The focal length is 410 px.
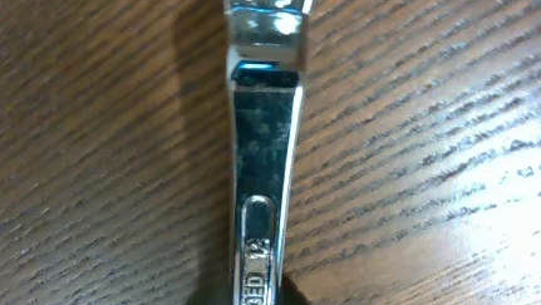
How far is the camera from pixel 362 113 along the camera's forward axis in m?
0.080

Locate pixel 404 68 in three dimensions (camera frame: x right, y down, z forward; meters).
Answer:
(0.025, -0.016, 0.077)

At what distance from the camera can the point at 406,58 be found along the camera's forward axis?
0.077 meters

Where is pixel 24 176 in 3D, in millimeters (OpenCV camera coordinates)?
(-52, 5, 82)

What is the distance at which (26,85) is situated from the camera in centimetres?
7.5

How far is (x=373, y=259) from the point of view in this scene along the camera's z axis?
0.092 metres

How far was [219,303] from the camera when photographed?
0.095m

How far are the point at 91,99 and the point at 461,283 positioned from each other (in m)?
0.090

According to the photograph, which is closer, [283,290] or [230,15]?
[230,15]

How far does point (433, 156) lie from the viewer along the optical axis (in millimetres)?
84

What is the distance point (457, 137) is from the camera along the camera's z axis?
82mm

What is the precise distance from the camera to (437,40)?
76 millimetres

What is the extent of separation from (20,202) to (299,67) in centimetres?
6.5

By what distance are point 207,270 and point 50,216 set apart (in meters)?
0.036

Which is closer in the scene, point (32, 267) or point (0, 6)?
point (0, 6)

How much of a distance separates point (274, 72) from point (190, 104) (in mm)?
18

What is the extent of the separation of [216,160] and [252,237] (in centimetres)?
1.8

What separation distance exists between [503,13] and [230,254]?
0.226 feet

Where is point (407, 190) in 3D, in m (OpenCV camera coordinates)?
(0.028, 0.008, 0.086)

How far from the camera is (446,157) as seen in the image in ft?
0.274

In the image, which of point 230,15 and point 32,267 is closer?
point 230,15
